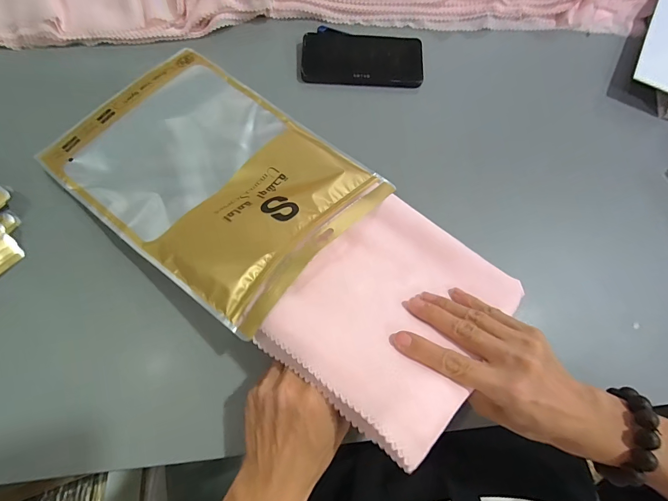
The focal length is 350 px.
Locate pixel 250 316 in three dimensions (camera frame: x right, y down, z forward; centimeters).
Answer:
(-7.6, 6.0, 31.9)

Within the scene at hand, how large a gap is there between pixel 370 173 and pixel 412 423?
0.270 meters

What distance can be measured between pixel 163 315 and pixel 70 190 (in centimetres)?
18.7

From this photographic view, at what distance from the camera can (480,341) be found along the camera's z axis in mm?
284

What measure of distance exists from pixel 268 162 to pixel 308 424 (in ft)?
0.929

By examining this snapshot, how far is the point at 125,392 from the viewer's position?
13.96 inches

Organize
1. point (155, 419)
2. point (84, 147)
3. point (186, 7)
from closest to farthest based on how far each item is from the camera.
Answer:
point (155, 419)
point (84, 147)
point (186, 7)

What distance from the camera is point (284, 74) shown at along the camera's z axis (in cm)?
48.5

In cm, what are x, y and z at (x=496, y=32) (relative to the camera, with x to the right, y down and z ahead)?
(23.7, -31.9, 51.5)

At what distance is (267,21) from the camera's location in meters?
0.517

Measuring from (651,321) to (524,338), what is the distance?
1.459ft

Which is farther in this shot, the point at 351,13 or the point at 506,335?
the point at 351,13

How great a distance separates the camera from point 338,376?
27.0cm

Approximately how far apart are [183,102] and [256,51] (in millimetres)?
131

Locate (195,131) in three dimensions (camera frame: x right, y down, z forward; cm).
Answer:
(-17.4, -15.0, 44.2)

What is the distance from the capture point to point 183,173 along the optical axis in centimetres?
42.0

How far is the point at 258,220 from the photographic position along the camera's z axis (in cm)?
36.0

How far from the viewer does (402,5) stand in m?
0.509

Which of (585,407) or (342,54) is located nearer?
(585,407)

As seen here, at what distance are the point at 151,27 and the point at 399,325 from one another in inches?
20.26

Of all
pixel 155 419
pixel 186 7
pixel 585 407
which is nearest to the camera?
pixel 585 407

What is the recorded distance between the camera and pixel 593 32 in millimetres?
534
